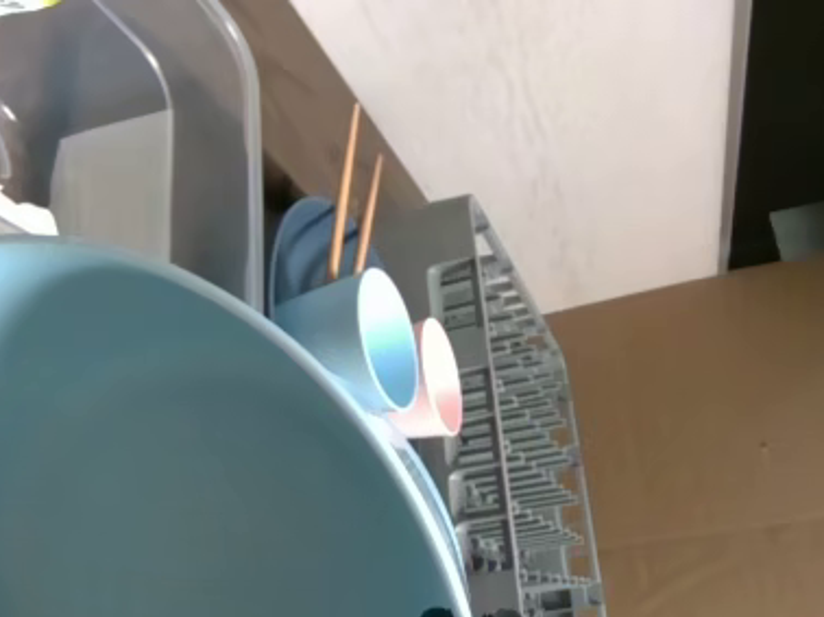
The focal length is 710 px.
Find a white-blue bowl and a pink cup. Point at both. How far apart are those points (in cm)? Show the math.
White-blue bowl: at (105, 543), depth ≈ 13.5 cm
Pink cup: at (430, 417), depth ≈ 43.1 cm
Offset in the image plane ≈ 5.1 cm
Depth offset = 43.1 - 13.5 = 29.6 cm
Total distance = √(offset in the image plane² + depth offset²) = √(5.1² + 29.6²) = 30.0 cm
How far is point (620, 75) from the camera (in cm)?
68.8
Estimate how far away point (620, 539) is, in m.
1.109
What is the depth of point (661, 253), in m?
1.047
